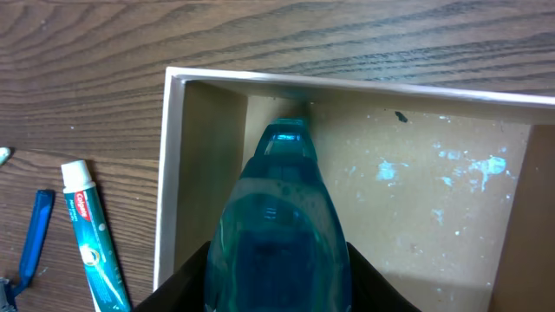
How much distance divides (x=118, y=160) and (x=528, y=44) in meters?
0.297

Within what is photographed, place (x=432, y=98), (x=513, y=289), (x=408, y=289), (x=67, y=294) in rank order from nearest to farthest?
(x=432, y=98), (x=513, y=289), (x=408, y=289), (x=67, y=294)

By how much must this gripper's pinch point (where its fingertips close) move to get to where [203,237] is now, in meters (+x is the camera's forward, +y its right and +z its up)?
(0.049, -0.037, -0.008)

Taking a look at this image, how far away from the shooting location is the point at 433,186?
187 millimetres

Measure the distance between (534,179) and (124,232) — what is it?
0.294 meters

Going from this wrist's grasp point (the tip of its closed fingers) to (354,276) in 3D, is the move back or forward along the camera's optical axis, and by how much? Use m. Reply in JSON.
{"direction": "back", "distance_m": 0.025}

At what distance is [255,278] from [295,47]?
0.544ft

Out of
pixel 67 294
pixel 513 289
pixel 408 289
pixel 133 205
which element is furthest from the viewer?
pixel 67 294

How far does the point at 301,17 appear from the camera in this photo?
0.625 ft

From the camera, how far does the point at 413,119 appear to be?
184 millimetres

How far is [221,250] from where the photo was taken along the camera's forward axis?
0.228 ft

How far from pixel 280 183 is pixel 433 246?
16.5 centimetres

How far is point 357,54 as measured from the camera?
18.7 cm

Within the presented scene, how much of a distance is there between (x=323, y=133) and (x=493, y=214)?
12.3 centimetres

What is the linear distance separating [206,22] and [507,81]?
0.664 feet

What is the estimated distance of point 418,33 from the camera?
178 mm

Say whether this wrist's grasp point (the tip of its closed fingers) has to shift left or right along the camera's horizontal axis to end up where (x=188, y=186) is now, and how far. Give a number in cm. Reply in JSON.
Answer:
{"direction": "left", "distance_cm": 3.7}

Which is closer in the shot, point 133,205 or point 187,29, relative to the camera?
point 187,29

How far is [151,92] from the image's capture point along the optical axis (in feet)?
0.713

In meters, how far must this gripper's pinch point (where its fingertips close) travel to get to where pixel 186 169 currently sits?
0.052

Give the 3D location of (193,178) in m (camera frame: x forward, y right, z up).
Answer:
(0.126, -0.036, -0.011)

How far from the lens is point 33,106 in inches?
9.40

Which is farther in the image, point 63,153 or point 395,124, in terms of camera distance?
point 63,153

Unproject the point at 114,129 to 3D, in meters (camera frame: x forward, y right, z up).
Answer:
(0.227, -0.130, 0.021)

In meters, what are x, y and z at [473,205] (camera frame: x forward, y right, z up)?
(0.184, 0.130, -0.034)

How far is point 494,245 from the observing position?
18.4 centimetres

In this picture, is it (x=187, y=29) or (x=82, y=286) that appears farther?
(x=82, y=286)
